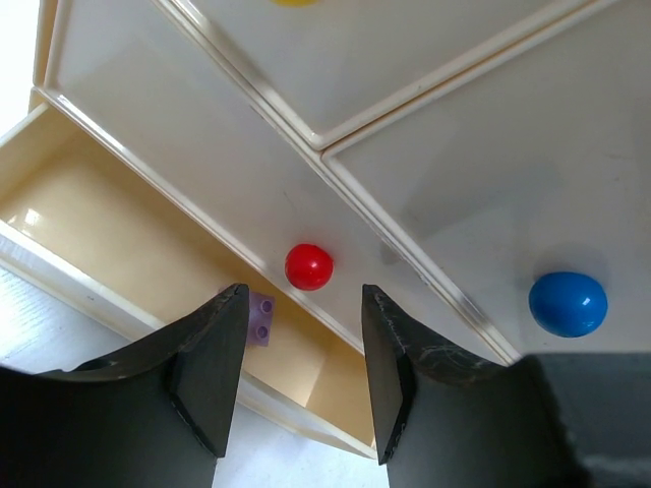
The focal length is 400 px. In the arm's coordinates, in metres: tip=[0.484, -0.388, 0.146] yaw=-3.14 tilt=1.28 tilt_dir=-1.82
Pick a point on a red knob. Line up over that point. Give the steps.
Red knob: at (307, 266)
Going straight down, the gripper lands at: (182, 321)
Offset right in the picture ≈ 0.001 m
Offset up in the picture ≈ 0.010 m
Picture right, in the arm's axes = (cos(yaw), sin(yaw)) = (cos(-3.14), sin(-3.14)) = (-1.000, -0.002)
Picture up, in the arm's axes = (-sin(yaw), cos(yaw)) = (0.002, -1.000)
Move = offset right × picture right + offset up × picture up = 0.001 × (-1.000, -0.002) + 0.010 × (0.002, -1.000) = (-0.001, -0.010) m
Goal = tip + move = (0.484, -0.388) + (-0.001, -0.010) = (0.483, -0.398) m
Length of the move = √((-0.001)² + (-0.010)²) = 0.010 m
Lined up before moving (within 0.02 m)? 0.010 < 0.02, so yes
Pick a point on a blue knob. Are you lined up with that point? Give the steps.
Blue knob: at (569, 303)
Going straight down, the gripper lands at: (182, 321)
Offset right in the picture ≈ 0.033 m
Offset up in the picture ≈ -0.011 m (measured parallel to the ground, though from here the point appears above the landing spot)
Picture right, in the arm's axes = (cos(yaw), sin(yaw)) = (cos(-3.14), sin(-3.14)) = (-1.000, -0.002)
Picture up, in the arm's axes = (-sin(yaw), cos(yaw)) = (0.002, -1.000)
Move = offset right × picture right + offset up × picture up = 0.033 × (-1.000, -0.002) + (-0.011) × (0.002, -1.000) = (-0.033, 0.011) m
Goal = tip + move = (0.484, -0.388) + (-0.033, 0.011) = (0.451, -0.377) m
Length of the move = √((-0.033)² + 0.011²) = 0.035 m
Lined up (within 0.02 m)? 0.035 ≥ 0.02, so no
